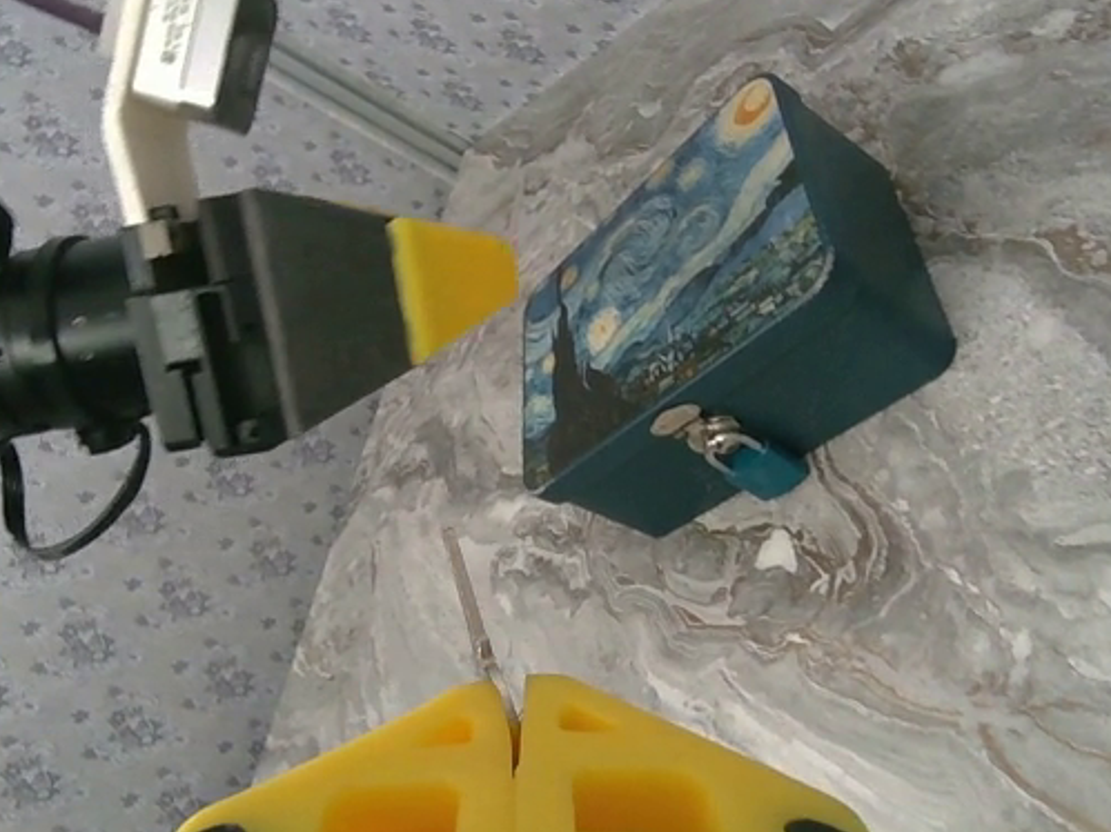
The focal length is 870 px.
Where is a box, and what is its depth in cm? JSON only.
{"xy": [702, 308], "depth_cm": 33.3}
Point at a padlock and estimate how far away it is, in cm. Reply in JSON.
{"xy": [751, 454], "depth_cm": 35.0}
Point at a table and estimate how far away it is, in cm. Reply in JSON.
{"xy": [1080, 595], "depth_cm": 25.2}
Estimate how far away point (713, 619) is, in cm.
37.0
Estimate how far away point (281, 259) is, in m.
0.20
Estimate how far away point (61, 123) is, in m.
0.79
